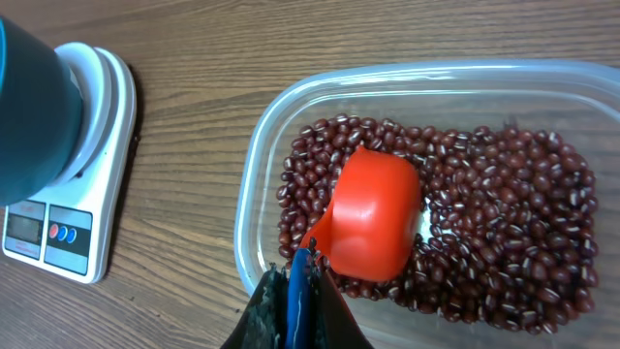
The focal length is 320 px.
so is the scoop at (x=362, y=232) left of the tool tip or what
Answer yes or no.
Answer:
no
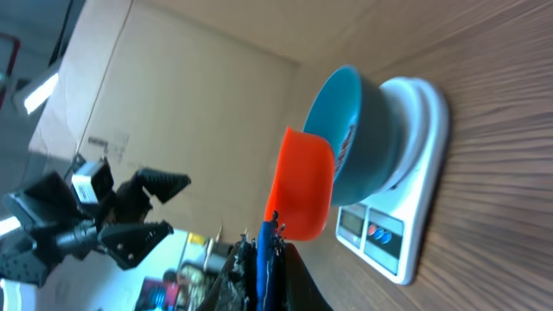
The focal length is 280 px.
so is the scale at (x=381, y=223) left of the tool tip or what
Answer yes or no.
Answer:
no
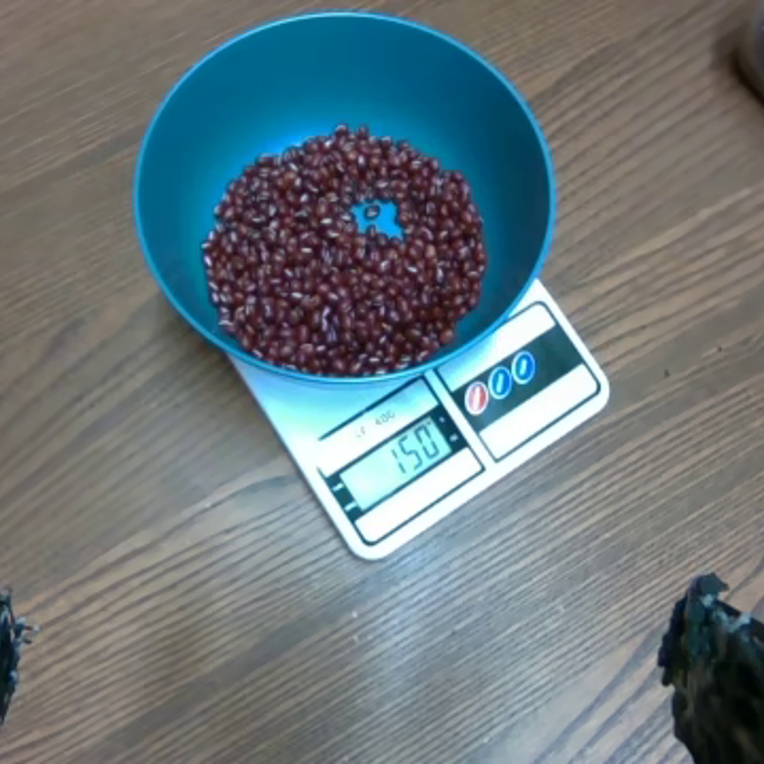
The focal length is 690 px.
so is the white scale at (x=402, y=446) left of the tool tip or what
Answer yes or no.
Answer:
no
